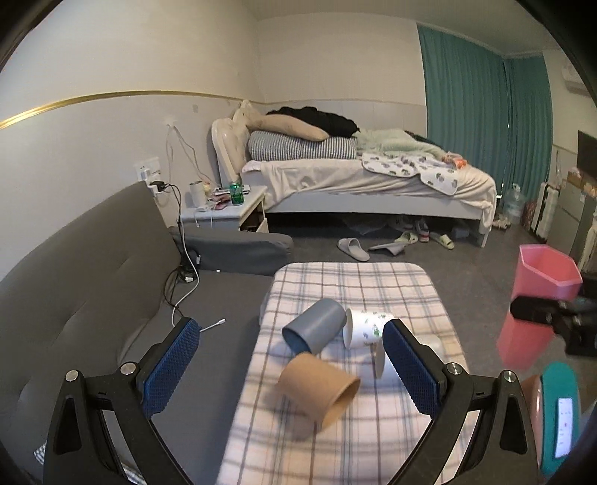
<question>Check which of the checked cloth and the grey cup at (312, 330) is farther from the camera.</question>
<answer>the grey cup</answer>
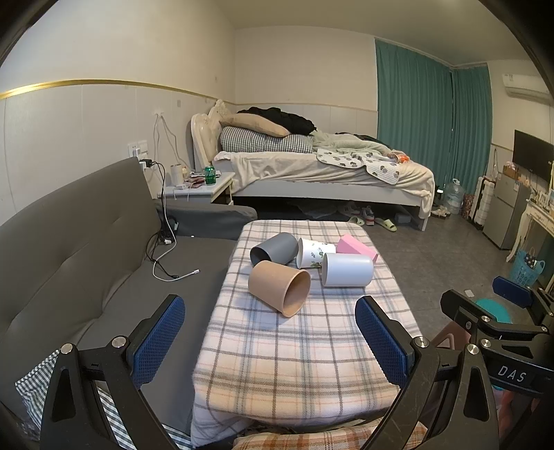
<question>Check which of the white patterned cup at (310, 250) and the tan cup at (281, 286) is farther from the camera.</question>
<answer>the white patterned cup</answer>
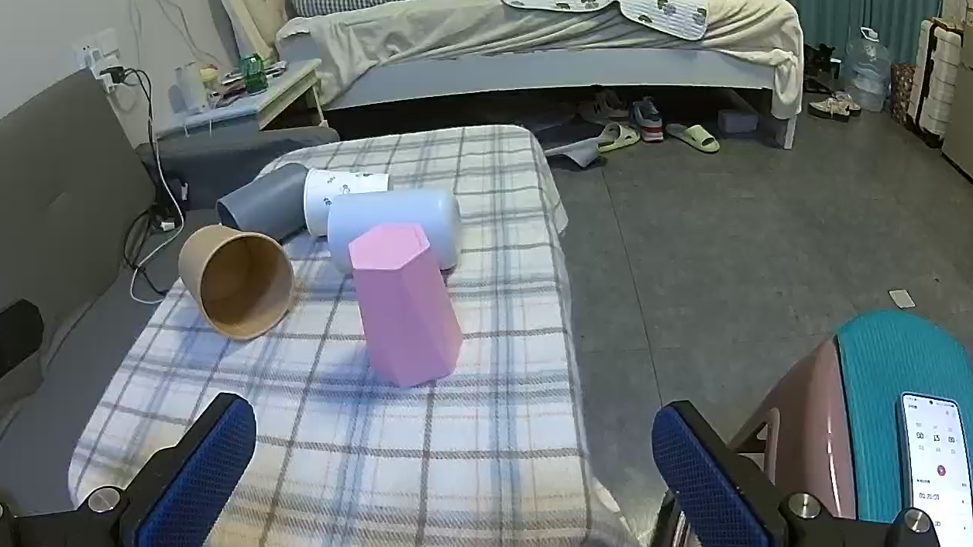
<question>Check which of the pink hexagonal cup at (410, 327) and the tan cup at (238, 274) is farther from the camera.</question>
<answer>the tan cup</answer>
